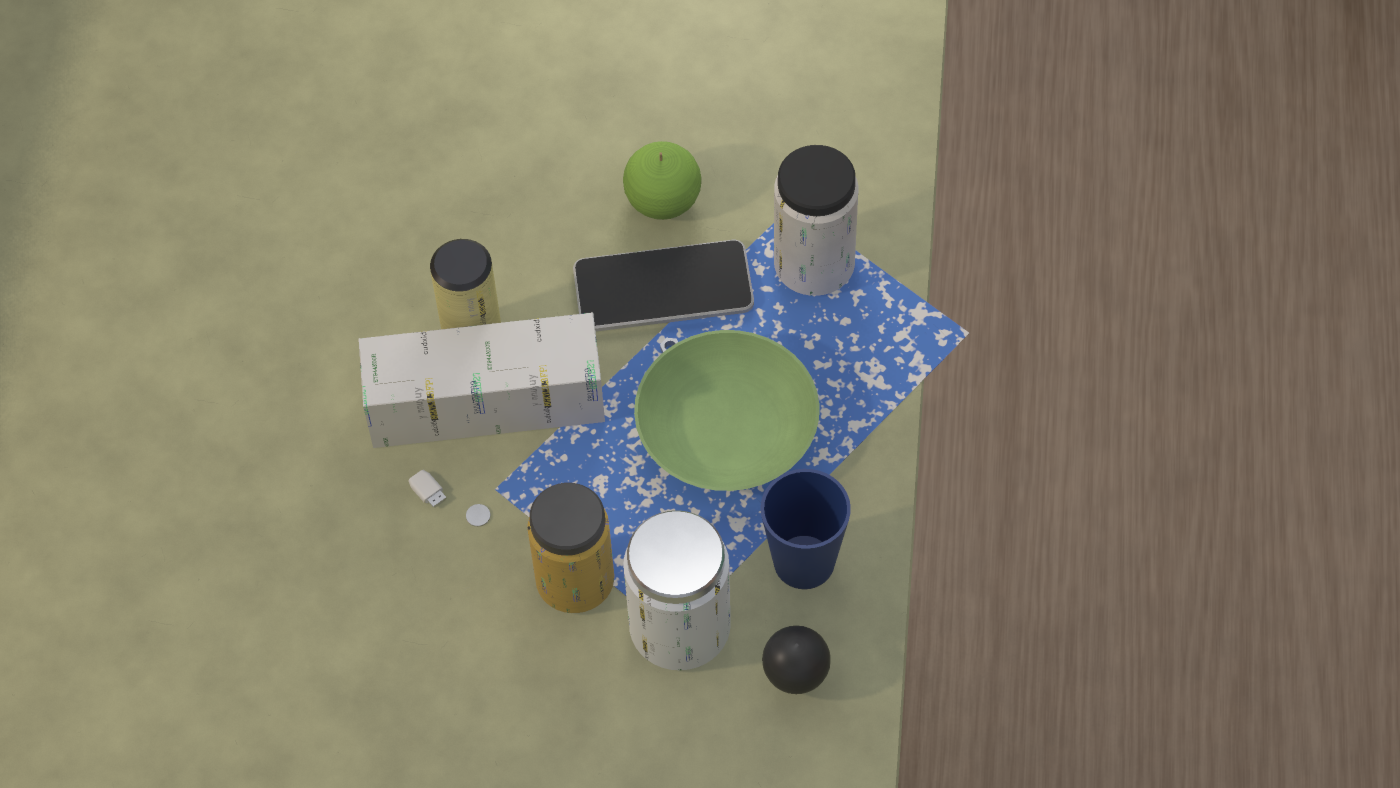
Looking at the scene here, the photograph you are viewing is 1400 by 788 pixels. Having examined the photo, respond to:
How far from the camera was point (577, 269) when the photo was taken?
8.589 feet

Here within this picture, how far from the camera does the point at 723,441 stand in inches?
99.64

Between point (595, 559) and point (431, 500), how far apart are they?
0.647ft

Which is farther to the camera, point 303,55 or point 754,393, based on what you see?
point 303,55

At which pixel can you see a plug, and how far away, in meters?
[427, 488], 2.508 meters

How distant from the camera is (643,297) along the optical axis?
260.2cm

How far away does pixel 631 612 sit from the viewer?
237.8 centimetres

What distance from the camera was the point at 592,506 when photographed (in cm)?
236.9

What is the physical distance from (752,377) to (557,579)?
0.936ft

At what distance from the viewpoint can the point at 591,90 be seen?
8.951 feet

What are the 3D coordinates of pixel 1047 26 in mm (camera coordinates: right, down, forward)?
(442, -467, 3683)

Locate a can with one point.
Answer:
(464,284)

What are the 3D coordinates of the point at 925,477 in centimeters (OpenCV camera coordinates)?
(26.2, 9.7, 336.2)

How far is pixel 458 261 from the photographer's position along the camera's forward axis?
2.476 meters

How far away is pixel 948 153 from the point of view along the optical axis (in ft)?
11.774

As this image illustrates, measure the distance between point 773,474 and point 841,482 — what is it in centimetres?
6.5

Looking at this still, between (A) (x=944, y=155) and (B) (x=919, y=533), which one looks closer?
(B) (x=919, y=533)

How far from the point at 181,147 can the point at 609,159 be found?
400mm
